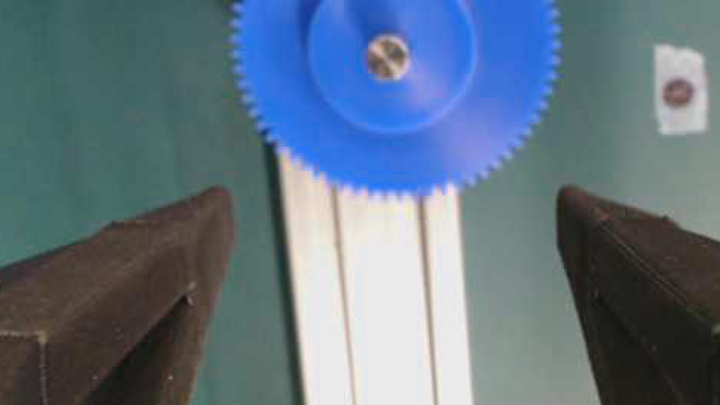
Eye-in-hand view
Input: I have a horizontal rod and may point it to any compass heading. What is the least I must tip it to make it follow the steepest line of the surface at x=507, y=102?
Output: 3°.
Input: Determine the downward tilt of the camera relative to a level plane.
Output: 72°.
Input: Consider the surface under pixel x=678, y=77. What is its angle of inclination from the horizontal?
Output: 0°.
